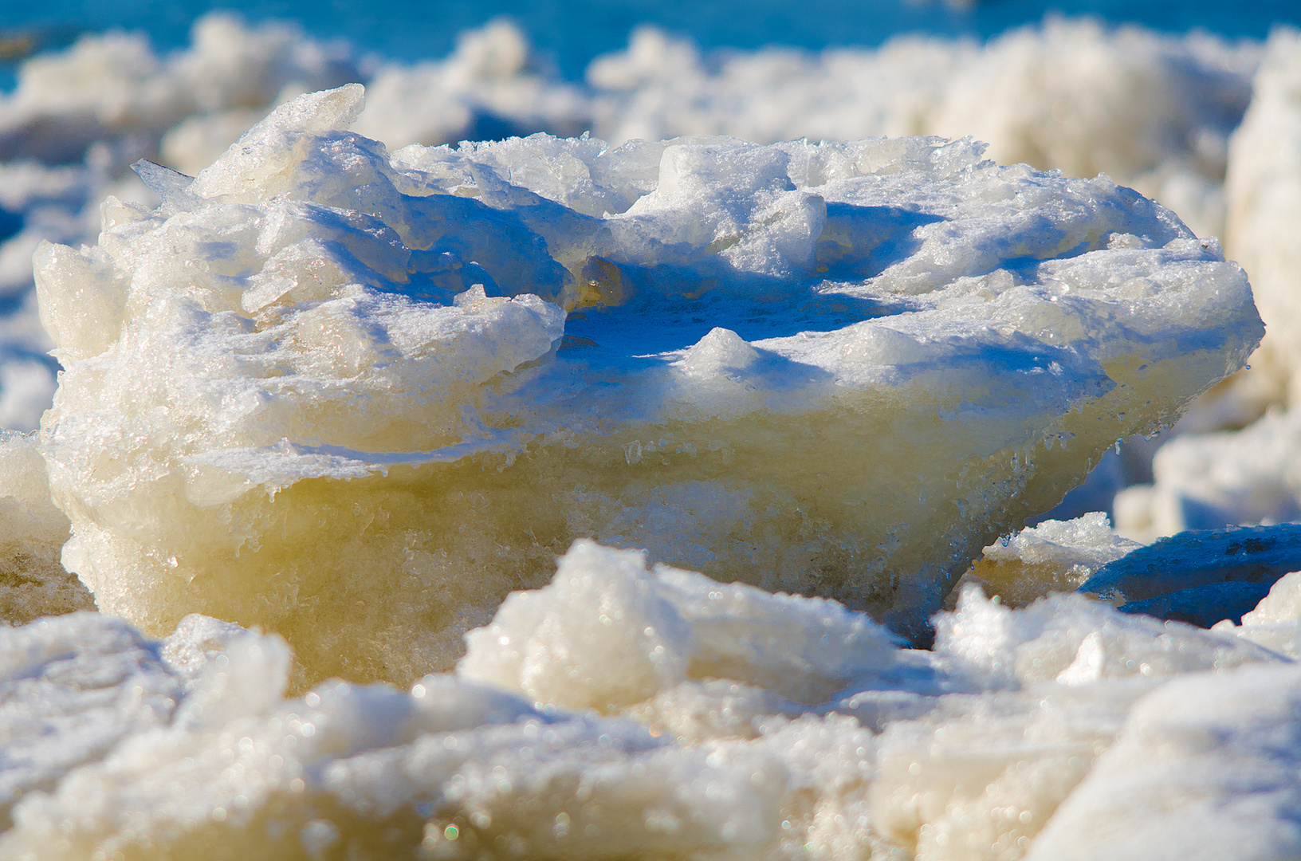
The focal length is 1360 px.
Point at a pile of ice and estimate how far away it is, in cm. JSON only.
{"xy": [591, 367], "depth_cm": 90.0}
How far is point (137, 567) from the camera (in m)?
0.86
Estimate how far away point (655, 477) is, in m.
0.89
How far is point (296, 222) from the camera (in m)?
0.90
